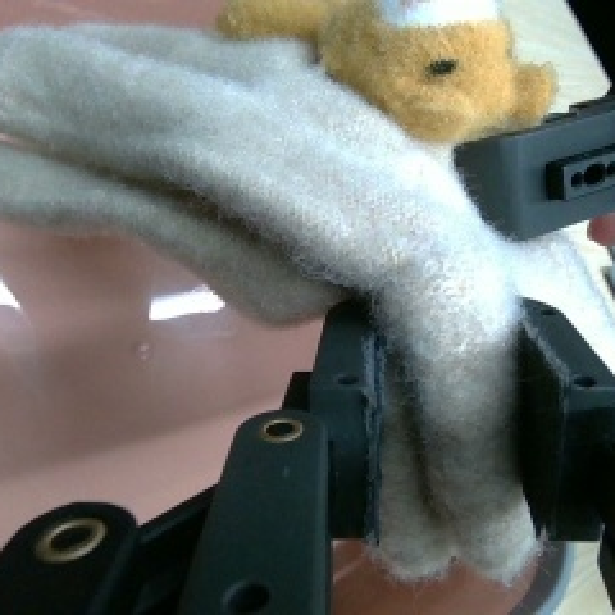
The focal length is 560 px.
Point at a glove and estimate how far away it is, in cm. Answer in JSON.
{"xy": [185, 142], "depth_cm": 8.4}
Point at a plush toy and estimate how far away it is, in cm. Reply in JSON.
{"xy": [421, 52], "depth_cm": 11.8}
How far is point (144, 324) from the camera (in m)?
0.22
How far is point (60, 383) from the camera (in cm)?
19.6
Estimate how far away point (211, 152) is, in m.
0.08
